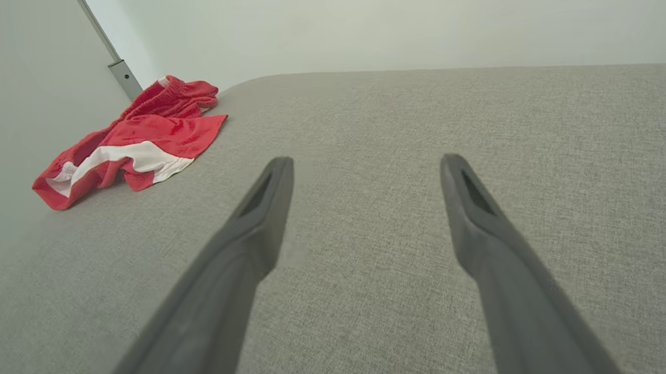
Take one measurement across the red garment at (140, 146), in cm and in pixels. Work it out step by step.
Real span ≈ 25.4 cm
Opposite edges: (58, 209), (216, 89)
Span in the image = sqrt((216 - 58)^2 + (209 - 89)^2) = 198 px
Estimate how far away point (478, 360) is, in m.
0.162
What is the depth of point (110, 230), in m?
0.340
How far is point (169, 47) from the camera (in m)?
1.011
